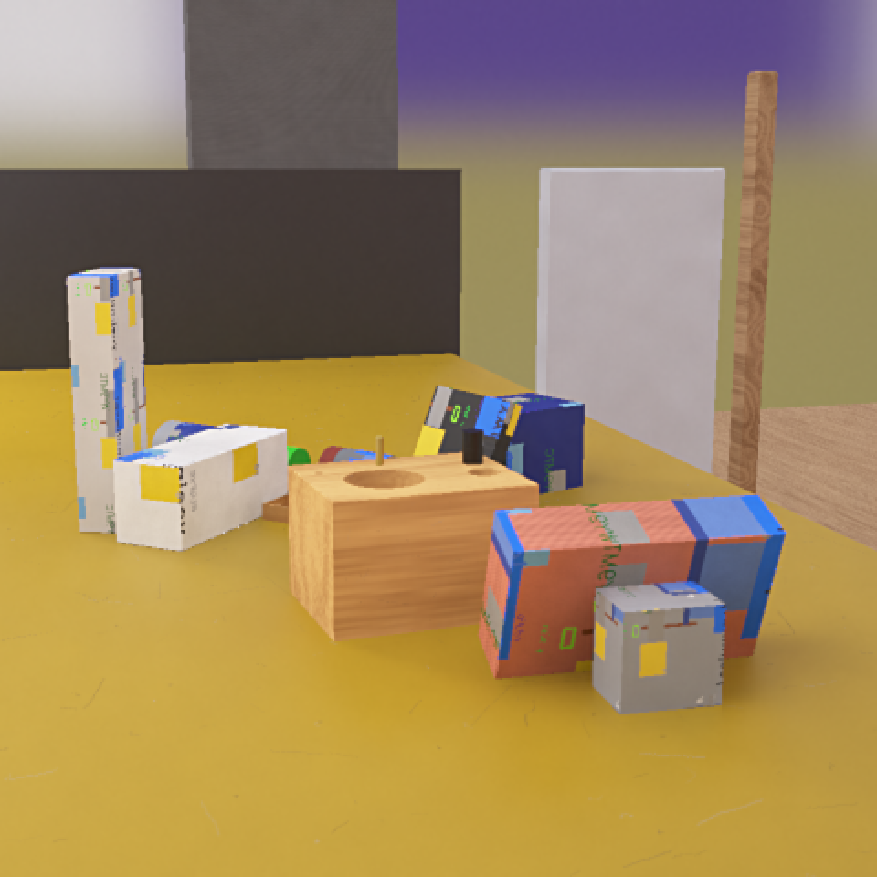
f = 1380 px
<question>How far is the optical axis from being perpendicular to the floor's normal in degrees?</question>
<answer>12 deg</answer>
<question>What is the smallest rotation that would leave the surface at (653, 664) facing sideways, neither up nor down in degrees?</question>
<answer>0 deg</answer>
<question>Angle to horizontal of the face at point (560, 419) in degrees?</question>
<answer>90 deg</answer>
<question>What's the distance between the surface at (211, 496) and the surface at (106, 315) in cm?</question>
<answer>14.2 centimetres</answer>
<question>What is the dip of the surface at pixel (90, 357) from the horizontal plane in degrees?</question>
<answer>90 deg</answer>
